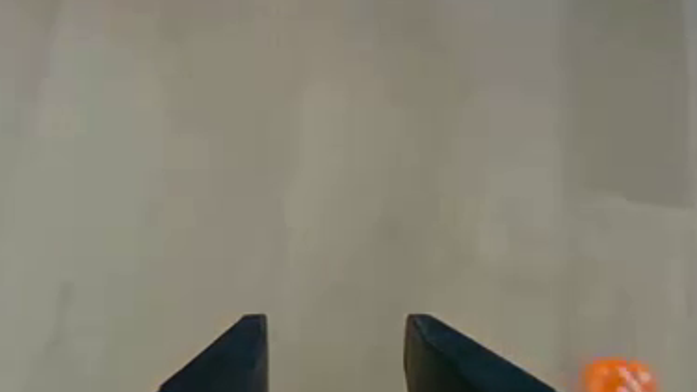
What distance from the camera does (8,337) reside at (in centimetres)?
17.6

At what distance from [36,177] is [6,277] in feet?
0.116

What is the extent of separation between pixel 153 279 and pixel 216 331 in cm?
2.7

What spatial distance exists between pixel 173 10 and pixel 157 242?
3.51 inches

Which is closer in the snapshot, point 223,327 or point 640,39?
point 223,327

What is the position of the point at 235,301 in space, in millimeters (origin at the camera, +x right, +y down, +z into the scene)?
(-37, 34, 192)

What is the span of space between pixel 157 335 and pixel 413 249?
9.0cm

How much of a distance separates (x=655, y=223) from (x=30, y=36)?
23.3cm

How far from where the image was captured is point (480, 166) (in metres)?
0.222

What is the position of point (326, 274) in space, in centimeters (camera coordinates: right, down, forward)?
(-0.8, 2.6, 20.0)

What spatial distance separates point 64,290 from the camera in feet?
0.602

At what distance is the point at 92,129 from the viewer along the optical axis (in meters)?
0.202

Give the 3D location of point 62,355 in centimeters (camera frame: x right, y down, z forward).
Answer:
(-9.0, 5.0, 17.7)

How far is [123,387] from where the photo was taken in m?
0.177

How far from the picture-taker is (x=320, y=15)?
0.759ft

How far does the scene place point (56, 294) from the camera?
0.599 feet

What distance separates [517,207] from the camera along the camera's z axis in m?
0.219

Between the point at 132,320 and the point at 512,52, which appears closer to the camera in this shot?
the point at 132,320

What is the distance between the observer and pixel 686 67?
0.249 m

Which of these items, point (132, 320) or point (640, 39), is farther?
point (640, 39)

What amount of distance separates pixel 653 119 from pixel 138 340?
0.201 m
